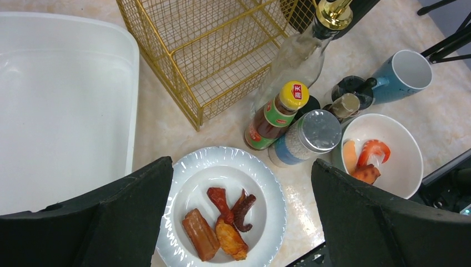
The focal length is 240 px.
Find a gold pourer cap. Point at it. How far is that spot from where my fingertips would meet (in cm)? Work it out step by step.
Where the fingertips would meet: pixel (239, 164), depth ≈ 14.9 cm
Gold pourer cap: pixel (334, 14), depth ≈ 22.0 cm
Forward = object depth - fingertip depth = 22.0 - 14.9 = 7.1 cm
Right of the fingertips ≈ 8.8 cm
Down from the fingertips ≈ -12.9 cm
Total distance = √(forward² + right² + down²) = √(7.1² + 8.8² + (-12.9)²) = 17.2 cm
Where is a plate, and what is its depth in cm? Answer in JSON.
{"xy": [223, 167], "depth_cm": 39.6}
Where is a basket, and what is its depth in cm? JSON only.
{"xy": [180, 25], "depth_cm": 49.6}
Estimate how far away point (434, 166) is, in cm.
50.0
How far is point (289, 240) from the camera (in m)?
0.410
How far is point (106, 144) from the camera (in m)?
0.402
